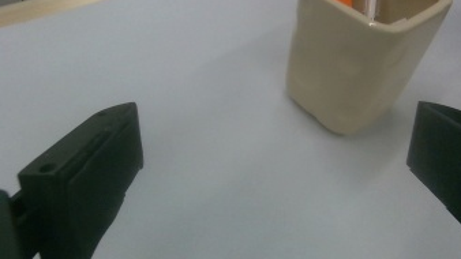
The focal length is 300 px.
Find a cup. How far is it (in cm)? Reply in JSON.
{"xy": [356, 55], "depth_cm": 18.4}
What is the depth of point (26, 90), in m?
0.27
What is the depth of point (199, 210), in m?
0.20
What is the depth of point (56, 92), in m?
0.27
